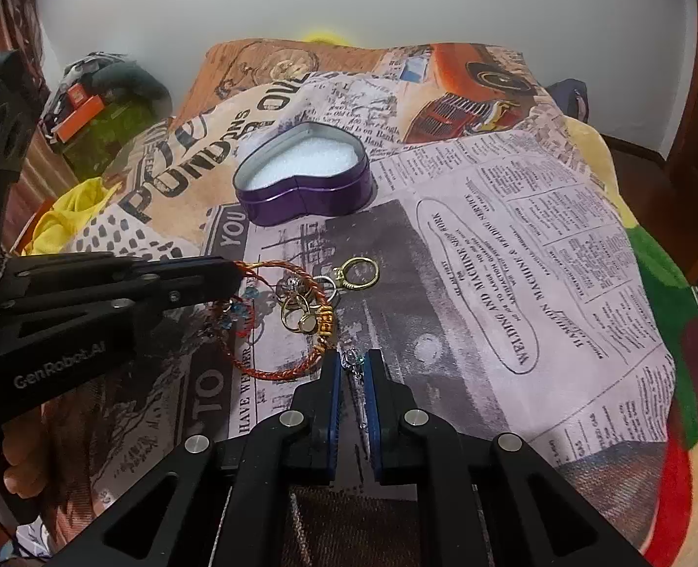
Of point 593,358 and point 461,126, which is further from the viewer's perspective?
point 461,126

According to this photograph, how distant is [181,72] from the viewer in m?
1.120

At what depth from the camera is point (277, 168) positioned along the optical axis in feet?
0.713

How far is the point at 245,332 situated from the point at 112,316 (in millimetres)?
85

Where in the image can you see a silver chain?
(361, 402)

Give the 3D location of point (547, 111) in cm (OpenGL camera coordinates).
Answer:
(27.1, 23.5, -29.8)

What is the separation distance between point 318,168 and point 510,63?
592 mm

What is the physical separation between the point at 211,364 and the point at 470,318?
127mm

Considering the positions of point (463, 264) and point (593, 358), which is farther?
point (463, 264)

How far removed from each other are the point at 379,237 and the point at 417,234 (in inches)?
0.89

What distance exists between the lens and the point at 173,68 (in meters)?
1.095

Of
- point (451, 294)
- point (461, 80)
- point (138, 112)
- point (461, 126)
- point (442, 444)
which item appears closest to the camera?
point (442, 444)

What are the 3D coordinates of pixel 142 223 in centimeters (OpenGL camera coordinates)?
(-16.3, 4.8, -19.5)

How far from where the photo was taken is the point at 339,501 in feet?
0.290

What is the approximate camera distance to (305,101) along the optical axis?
0.922ft

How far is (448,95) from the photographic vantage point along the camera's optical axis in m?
0.295

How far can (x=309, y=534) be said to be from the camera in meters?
0.078

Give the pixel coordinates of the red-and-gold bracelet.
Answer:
[277,372]

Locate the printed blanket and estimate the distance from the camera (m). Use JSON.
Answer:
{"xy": [527, 280], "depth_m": 0.140}

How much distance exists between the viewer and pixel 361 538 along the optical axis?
77 mm
